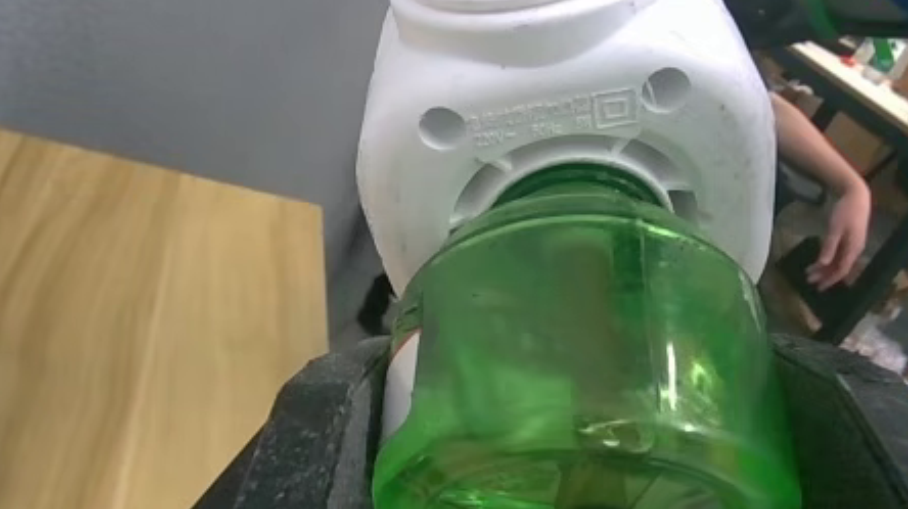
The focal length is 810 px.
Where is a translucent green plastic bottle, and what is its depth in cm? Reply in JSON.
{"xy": [589, 448], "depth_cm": 6.8}
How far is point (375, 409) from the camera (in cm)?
8.2
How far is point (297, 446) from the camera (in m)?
0.069
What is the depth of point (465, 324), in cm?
8.1
